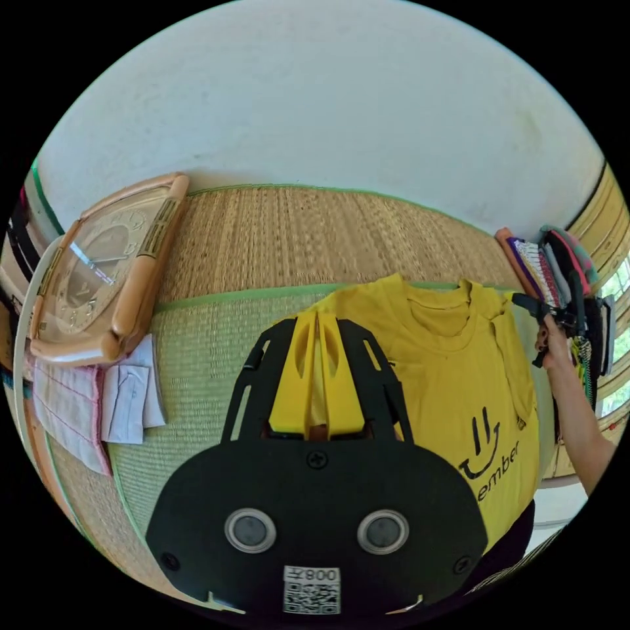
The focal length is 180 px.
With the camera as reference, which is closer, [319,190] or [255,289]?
[255,289]

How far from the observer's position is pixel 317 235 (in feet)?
1.392

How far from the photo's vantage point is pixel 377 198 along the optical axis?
548mm

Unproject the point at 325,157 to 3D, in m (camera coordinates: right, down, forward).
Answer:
(0.028, -0.510, 0.441)

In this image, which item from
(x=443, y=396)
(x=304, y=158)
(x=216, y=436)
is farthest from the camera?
(x=304, y=158)

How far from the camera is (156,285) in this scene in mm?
270

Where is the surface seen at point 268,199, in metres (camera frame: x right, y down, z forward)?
(-0.138, -0.347, 0.451)

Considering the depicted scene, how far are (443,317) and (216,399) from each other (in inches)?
19.83

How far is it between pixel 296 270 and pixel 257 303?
11.0 centimetres

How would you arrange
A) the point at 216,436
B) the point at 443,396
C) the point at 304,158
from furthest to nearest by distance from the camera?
the point at 304,158 > the point at 443,396 > the point at 216,436

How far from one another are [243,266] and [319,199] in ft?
1.071

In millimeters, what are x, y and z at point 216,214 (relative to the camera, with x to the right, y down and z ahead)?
(-267, -281, 402)

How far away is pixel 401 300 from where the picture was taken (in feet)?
1.224

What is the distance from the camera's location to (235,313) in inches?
12.45

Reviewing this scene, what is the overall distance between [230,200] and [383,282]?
47.6 cm

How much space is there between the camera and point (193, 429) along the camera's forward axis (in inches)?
9.06

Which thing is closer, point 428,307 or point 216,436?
point 216,436

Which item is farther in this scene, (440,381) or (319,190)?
(319,190)

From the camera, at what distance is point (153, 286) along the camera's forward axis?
0.252 metres

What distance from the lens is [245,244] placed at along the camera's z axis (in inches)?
14.94

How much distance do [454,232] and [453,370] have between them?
610 millimetres

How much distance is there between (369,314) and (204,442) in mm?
379

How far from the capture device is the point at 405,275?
431 mm
